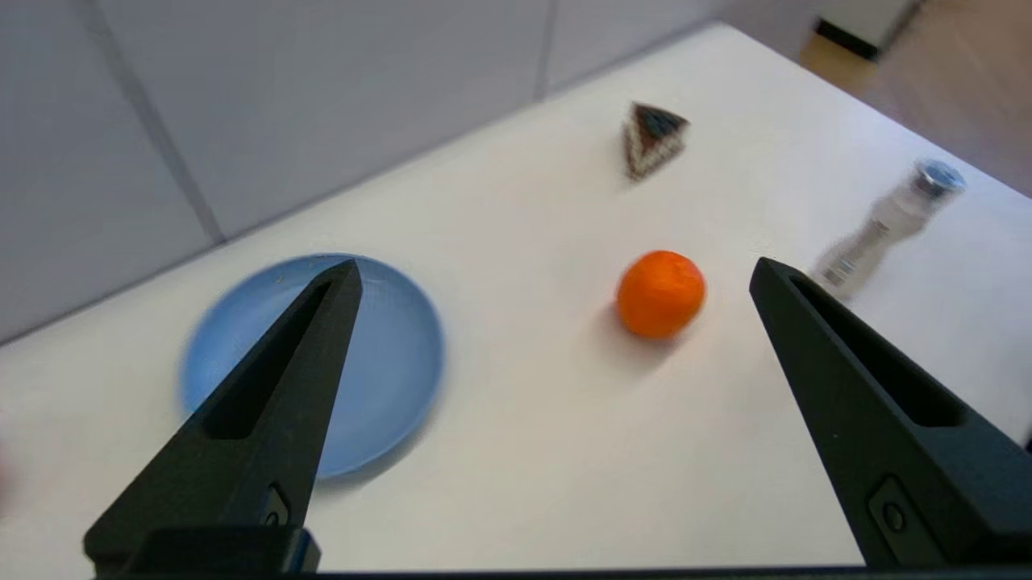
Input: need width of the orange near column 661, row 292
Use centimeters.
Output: 7.9cm
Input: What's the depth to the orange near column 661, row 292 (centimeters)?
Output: 42.7cm
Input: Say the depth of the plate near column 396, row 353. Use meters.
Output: 0.439m
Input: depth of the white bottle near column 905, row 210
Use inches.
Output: 17.3in
